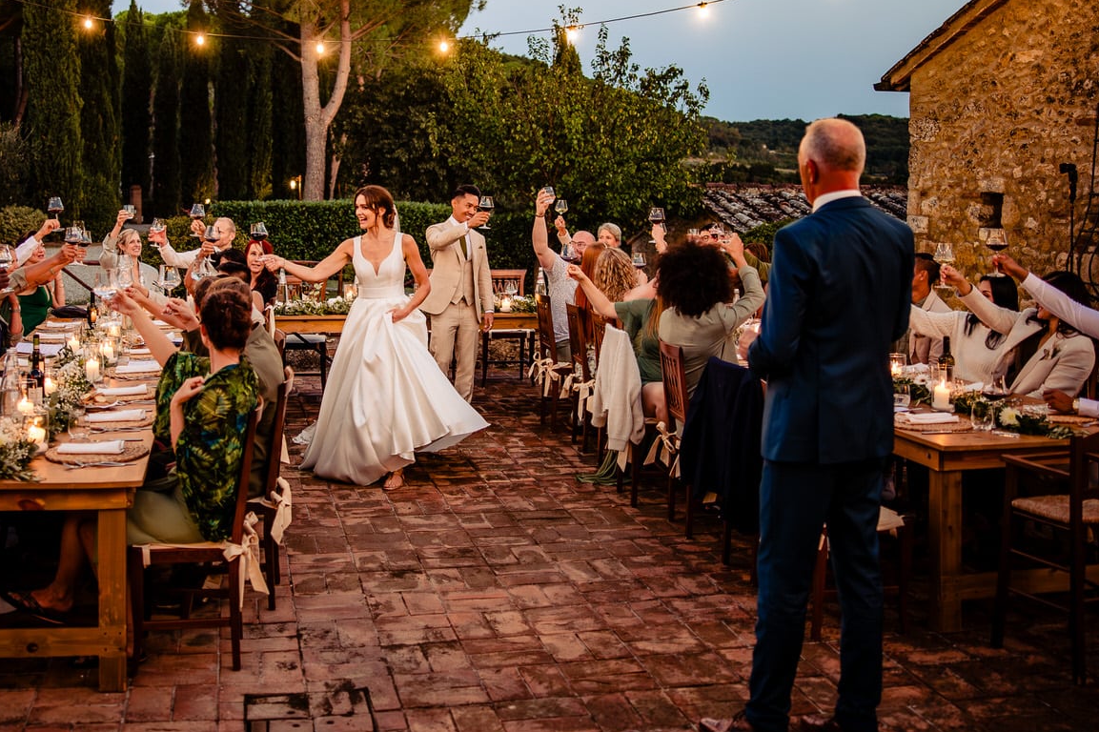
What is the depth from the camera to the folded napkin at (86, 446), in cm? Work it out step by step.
Edge pixels: (57, 446), (124, 446)
Physical span across the line of sight ~ 24.0 cm
Apparent span = 124 - 57 = 67 px
Focal length ~ 1000 px
Depth = focal length * physical span / apparent span = 1000 * 24.0 / 67 = 358.2 cm
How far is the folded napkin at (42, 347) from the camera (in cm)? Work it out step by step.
Edge pixels: (14, 346), (62, 349)
Physical span across the line of sight ~ 24.0 cm
Apparent span = sqrt((62 - 14)**2 + (349 - 346)**2) = 48 px
Depth = focal length * physical span / apparent span = 1000 * 24.0 / 48 = 500.0 cm
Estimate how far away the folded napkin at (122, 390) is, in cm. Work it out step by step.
Edge pixels: (95, 393), (148, 389)
Physical span across the line of sight ~ 24.4 cm
Apparent span = sqrt((148 - 95)**2 + (393 - 389)**2) = 53 px
Depth = focal length * physical span / apparent span = 1000 * 24.4 / 53 = 460.4 cm
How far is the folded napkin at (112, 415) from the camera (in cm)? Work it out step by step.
Edge pixels: (85, 416), (146, 415)
Physical span across the line of sight ~ 24.9 cm
Apparent span = sqrt((146 - 85)**2 + (416 - 415)**2) = 61 px
Depth = focal length * physical span / apparent span = 1000 * 24.9 / 61 = 408.2 cm
